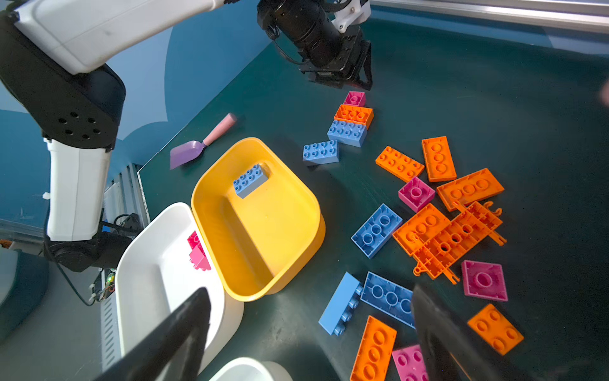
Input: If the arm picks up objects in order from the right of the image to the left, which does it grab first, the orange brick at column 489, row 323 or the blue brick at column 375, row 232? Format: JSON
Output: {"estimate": "the orange brick"}
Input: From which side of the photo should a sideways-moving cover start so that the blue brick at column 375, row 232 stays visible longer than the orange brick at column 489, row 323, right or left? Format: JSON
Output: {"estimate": "right"}
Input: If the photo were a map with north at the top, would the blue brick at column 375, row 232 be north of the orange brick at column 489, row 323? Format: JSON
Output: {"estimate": "yes"}
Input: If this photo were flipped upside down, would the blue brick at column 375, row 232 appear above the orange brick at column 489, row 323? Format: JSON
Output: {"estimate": "no"}
